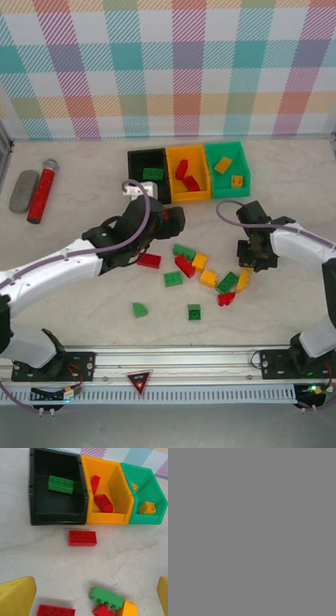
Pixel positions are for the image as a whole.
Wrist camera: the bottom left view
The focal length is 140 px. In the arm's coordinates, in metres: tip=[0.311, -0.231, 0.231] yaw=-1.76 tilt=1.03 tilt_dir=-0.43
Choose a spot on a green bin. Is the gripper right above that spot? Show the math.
Green bin: at (145, 519)
Where the gripper would land: (56, 602)
Gap right in the picture ~ 0.211 m
Gap up in the picture ~ 0.209 m
Picture right, in the arm's axes = (cos(yaw), sin(yaw)) = (cos(-1.76), sin(-1.76)) = (-0.188, -0.982)
Picture up, in the arm's axes = (-sin(yaw), cos(yaw)) = (0.982, -0.188)
Move = gap right * picture right + gap up * picture up = 0.211 * (-0.188, -0.982) + 0.209 * (0.982, -0.188) = (0.166, -0.246) m
Goal = tip + move = (0.311, -0.231) + (0.166, -0.246) = (0.477, -0.477) m
Distance to move = sqrt(0.166**2 + (-0.246)**2) = 0.297 m
Lined up (within 0.02 m)? 0.297 >= 0.02, so no
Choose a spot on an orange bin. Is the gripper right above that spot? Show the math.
Orange bin: at (106, 519)
Where the gripper would land: (56, 602)
Gap right in the picture ~ 0.091 m
Gap up in the picture ~ 0.182 m
Picture right, in the arm's axes = (cos(yaw), sin(yaw)) = (cos(-1.76), sin(-1.76)) = (-0.188, -0.982)
Picture up, in the arm's axes = (-sin(yaw), cos(yaw)) = (0.982, -0.188)
Move = gap right * picture right + gap up * picture up = 0.091 * (-0.188, -0.982) + 0.182 * (0.982, -0.188) = (0.162, -0.124) m
Goal = tip + move = (0.311, -0.231) + (0.162, -0.124) = (0.473, -0.355) m
Distance to move = sqrt(0.162**2 + (-0.124)**2) = 0.204 m
Lined up (within 0.02 m)? 0.204 >= 0.02, so no
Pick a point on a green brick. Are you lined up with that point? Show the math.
Green brick: at (61, 484)
Where the gripper would land: (56, 602)
Gap right in the picture ~ -0.029 m (measured in the arm's xy plane; from this camera angle, the point appears right of the landing spot)
Gap up in the picture ~ 0.280 m
Picture right, in the arm's axes = (cos(yaw), sin(yaw)) = (cos(-1.76), sin(-1.76)) = (-0.188, -0.982)
Picture up, in the arm's axes = (-sin(yaw), cos(yaw)) = (0.982, -0.188)
Move = gap right * picture right + gap up * picture up = -0.029 * (-0.188, -0.982) + 0.280 * (0.982, -0.188) = (0.280, -0.024) m
Goal = tip + move = (0.311, -0.231) + (0.280, -0.024) = (0.591, -0.255) m
Distance to move = sqrt(0.280**2 + (-0.024)**2) = 0.281 m
Lined up (within 0.02 m)? 0.281 >= 0.02, so no
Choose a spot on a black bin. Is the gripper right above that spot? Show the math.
Black bin: at (56, 516)
Where the gripper would land: (56, 602)
Gap right in the picture ~ -0.028 m
Gap up in the picture ~ 0.163 m
Picture right, in the arm's axes = (cos(yaw), sin(yaw)) = (cos(-1.76), sin(-1.76)) = (-0.188, -0.982)
Picture up, in the arm's axes = (-sin(yaw), cos(yaw)) = (0.982, -0.188)
Move = gap right * picture right + gap up * picture up = -0.028 * (-0.188, -0.982) + 0.163 * (0.982, -0.188) = (0.165, -0.003) m
Goal = tip + move = (0.311, -0.231) + (0.165, -0.003) = (0.476, -0.234) m
Distance to move = sqrt(0.165**2 + (-0.003)**2) = 0.165 m
Lined up (within 0.02 m)? 0.165 >= 0.02, so no
